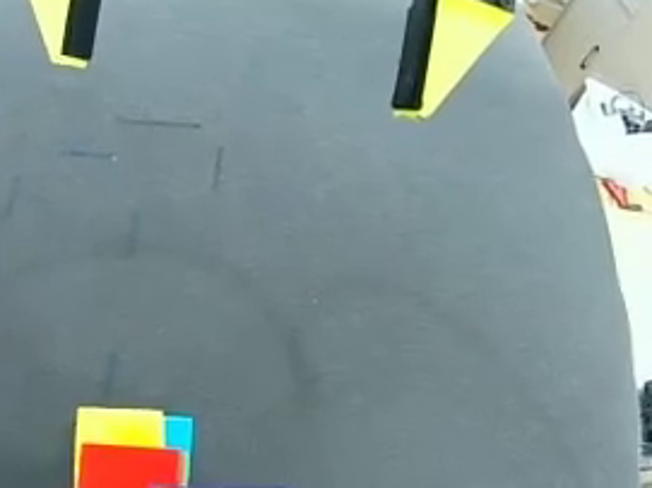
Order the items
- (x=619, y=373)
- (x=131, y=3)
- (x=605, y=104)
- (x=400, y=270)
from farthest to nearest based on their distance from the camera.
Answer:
(x=605, y=104) → (x=131, y=3) → (x=619, y=373) → (x=400, y=270)

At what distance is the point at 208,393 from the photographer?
9.93 inches

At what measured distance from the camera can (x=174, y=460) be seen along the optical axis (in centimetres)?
13.0

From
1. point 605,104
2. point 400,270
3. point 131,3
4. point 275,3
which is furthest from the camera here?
point 605,104

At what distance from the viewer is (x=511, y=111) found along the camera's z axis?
0.451 m

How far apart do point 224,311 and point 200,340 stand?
0.022 meters

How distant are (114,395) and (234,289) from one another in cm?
9.1

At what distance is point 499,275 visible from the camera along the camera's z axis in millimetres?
348

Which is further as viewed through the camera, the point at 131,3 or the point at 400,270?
the point at 131,3

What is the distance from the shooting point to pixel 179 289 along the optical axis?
0.905 feet

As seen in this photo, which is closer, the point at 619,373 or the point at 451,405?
the point at 451,405

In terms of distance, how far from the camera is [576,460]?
29.8 centimetres

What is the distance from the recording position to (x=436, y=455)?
0.271 m

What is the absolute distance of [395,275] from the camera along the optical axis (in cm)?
32.2

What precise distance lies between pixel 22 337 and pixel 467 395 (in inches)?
10.40

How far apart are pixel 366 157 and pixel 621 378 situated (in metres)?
0.261

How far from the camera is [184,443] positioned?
0.693ft

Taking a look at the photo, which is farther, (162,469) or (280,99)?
(280,99)

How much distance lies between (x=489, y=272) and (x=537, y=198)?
10.4 centimetres

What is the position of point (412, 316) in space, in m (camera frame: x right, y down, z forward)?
(0.054, 0.043, 0.311)

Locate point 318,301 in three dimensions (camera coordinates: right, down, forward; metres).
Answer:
(-0.004, 0.034, 0.297)

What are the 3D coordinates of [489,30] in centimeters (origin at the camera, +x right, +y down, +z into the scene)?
(4.5, -5.7, 12.1)

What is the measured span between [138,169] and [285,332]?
0.141 metres
